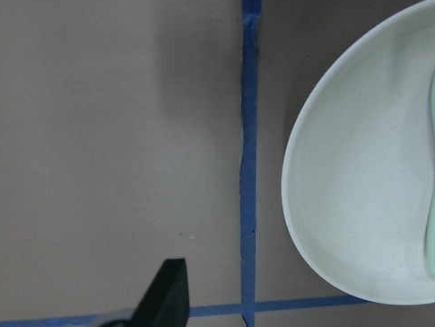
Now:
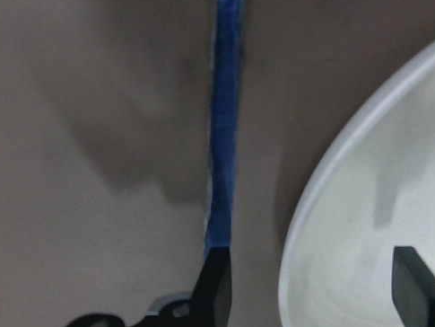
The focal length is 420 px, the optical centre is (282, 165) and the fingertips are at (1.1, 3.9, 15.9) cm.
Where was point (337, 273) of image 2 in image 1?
[331, 207]
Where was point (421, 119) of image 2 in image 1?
[370, 92]
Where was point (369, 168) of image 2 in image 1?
[339, 123]
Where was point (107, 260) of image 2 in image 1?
[181, 181]
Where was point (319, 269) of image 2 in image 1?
[316, 201]
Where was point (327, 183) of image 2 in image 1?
[307, 122]
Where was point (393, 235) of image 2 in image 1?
[368, 179]
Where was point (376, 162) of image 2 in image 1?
[343, 119]
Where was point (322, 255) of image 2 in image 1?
[317, 190]
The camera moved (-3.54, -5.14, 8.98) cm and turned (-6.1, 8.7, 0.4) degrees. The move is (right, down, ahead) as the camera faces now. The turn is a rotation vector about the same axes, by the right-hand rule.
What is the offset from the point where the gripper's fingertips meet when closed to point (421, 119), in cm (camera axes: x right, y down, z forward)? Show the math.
Same point in image 1: (370, 92)
Lens distortion: small
With the camera's turn undone = (370, 92) rotated by (6.1, -8.7, -0.4) degrees = (306, 46)
Disparity in x = 306 - 421 = -115 px
Pixels from centre = 306 - 282 = 24 px
Depth = (focal length * move right - pixels from centre * move ahead) / disparity = (420 * (-3.54) - 24 * 8.98) / (-115) = (-1486.8 - 215.52) / (-115) = -1702.32 / (-115) = 14.8 cm
Right of the camera = (x - centre x) * depth / focal length = (421 - 282) * 14.8 / 420 = 4.9 cm
Down from the camera = (y - centre y) * depth / focal length = (119 - 165) * 14.8 / 420 = -1.6 cm
Offset = (right, down, depth) - fingertips = (4.9, -1.6, 14.8) - (1.1, 3.9, 15.9) = (3.8, -5.5, -1.1) cm
Between the fingers? no
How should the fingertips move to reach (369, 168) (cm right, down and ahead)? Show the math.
Same point in image 1: (339, 123)
Lens distortion: small
With the camera's turn undone = (339, 123) rotated by (6.1, -8.7, -0.4) degrees = (275, 78)
Disparity in x = 275 - 369 = -94 px
Pixels from centre = 275 - 282 = -7 px
Depth = (focal length * move right - pixels from centre * move ahead) / disparity = (420 * (-3.54) - (-7) * 8.98) / (-94) = (-1486.8 - (-62.86)) / (-94) = -1423.94 / (-94) = 15.1 cm
Right of the camera = (x - centre x) * depth / focal length = (369 - 282) * 15.1 / 420 = 3.1 cm
Down from the camera = (y - centre y) * depth / focal length = (168 - 165) * 15.1 / 420 = 0.1 cm
Offset = (right, down, depth) - fingertips = (3.1, 0.1, 15.1) - (1.1, 3.9, 15.9) = (2.0, -3.8, -0.8) cm
Between the fingers? no
